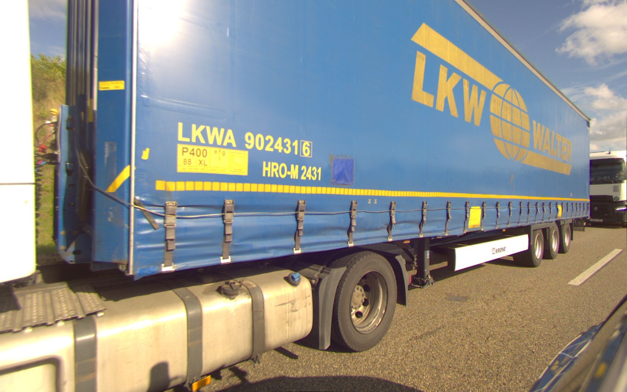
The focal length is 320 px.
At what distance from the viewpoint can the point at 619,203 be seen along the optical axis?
51.9ft

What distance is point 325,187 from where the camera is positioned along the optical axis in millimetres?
2842

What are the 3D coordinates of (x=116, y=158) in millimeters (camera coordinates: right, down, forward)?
(-1074, -181, 1803)

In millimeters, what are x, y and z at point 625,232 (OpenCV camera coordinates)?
(13030, 1608, 13354)

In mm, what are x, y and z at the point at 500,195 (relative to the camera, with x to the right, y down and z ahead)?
(3142, 46, 5334)

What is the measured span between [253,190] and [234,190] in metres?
0.14

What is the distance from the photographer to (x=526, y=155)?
6.05m

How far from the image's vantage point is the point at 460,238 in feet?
18.1

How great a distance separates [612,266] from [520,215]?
3.13 metres

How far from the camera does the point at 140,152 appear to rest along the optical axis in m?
1.78

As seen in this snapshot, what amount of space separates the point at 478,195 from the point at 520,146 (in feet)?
6.90

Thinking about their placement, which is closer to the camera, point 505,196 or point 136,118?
point 136,118

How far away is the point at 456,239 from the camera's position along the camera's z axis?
5.33m

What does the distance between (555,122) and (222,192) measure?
8.32 metres

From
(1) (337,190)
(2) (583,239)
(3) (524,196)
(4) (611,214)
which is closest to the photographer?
(1) (337,190)

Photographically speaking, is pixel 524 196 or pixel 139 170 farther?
pixel 524 196

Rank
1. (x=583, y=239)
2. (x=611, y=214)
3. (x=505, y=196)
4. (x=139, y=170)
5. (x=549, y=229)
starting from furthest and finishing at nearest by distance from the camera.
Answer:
(x=611, y=214) > (x=583, y=239) > (x=549, y=229) > (x=505, y=196) > (x=139, y=170)

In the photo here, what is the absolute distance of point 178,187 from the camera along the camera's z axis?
1.88 metres

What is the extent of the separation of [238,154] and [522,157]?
574cm

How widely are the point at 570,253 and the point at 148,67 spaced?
34.4ft

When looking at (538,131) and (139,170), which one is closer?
(139,170)

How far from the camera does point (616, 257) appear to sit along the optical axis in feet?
25.8

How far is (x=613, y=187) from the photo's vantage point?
1601 cm
